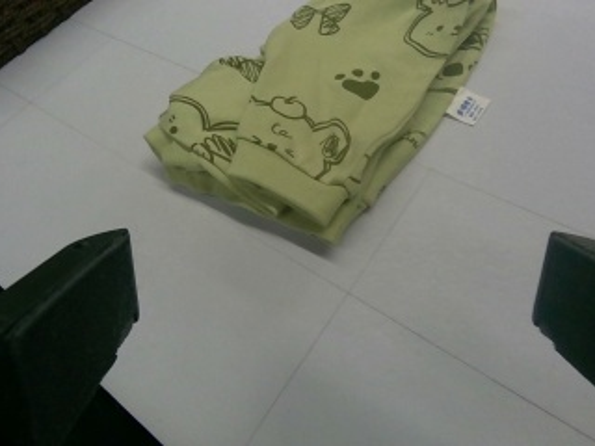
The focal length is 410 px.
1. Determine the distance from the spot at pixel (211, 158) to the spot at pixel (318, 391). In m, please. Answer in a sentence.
The spot at pixel (318, 391) lies at a distance from the spot at pixel (211, 158) of about 0.134m.
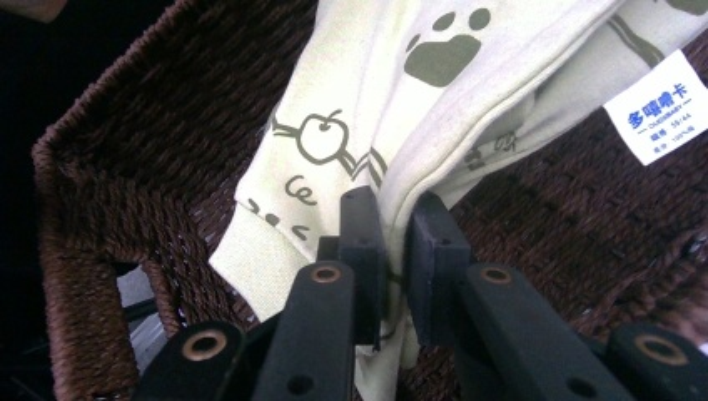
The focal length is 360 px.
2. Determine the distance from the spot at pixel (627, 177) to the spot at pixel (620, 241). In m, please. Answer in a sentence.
The spot at pixel (620, 241) lies at a distance from the spot at pixel (627, 177) of about 0.033m.
